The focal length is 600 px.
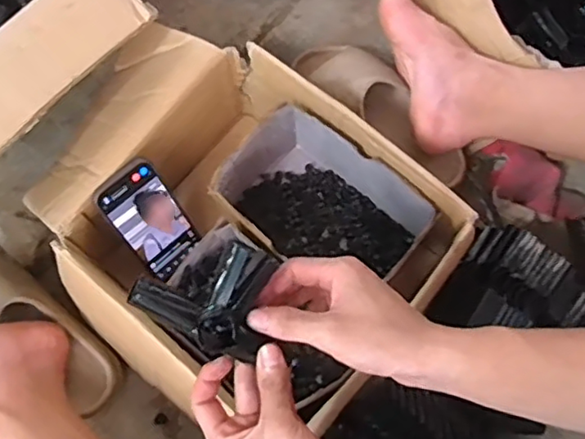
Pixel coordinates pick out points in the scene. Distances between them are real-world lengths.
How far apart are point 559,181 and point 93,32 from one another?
559 millimetres

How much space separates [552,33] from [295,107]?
1.015 feet

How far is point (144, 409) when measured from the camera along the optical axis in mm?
671

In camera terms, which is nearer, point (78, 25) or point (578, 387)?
point (578, 387)

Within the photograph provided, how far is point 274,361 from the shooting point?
0.437 m

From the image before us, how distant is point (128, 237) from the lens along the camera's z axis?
2.108 ft

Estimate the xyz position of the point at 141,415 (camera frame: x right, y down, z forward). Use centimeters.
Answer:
(-16.9, 22.0, 67.0)

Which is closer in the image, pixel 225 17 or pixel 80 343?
pixel 80 343

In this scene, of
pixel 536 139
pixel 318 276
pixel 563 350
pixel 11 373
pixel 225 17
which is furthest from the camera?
pixel 225 17

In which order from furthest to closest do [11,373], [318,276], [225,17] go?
1. [225,17]
2. [11,373]
3. [318,276]

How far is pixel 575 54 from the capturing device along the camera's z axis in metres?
0.696

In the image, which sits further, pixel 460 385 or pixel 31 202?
pixel 31 202

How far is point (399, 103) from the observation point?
28.95 inches

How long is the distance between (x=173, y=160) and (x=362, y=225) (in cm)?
23.1

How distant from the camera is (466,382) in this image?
414 millimetres

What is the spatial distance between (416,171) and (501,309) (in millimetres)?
169

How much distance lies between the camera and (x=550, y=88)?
618 millimetres

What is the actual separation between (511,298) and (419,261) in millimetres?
115

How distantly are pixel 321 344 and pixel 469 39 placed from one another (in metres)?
0.451

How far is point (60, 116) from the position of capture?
789 mm

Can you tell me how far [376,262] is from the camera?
0.683 metres

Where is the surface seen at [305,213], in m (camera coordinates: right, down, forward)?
(0.016, -0.007, 0.719)

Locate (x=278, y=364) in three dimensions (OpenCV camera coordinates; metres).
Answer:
(-0.010, 0.106, 0.437)
